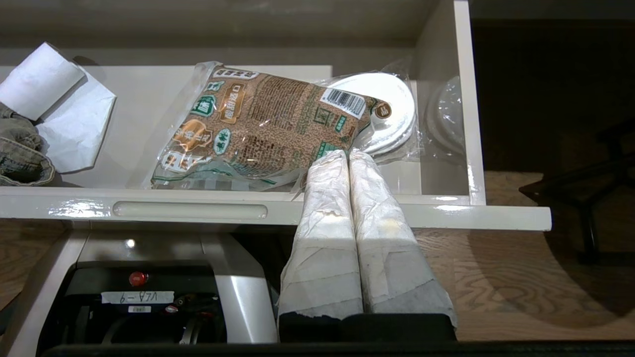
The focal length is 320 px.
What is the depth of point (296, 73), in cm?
43.3
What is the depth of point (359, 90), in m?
0.372
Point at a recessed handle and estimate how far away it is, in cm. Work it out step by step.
Location: (190, 209)
Edge pixels: (112, 209), (267, 212)
Size in the image = √((267 - 112)² + (212 - 209)²) = 155 px
Physical size ≈ 9.8 cm
Depth = focal length × physical size / size in the image = 320 × 9.8 / 155 = 20.2 cm
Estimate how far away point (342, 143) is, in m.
0.318
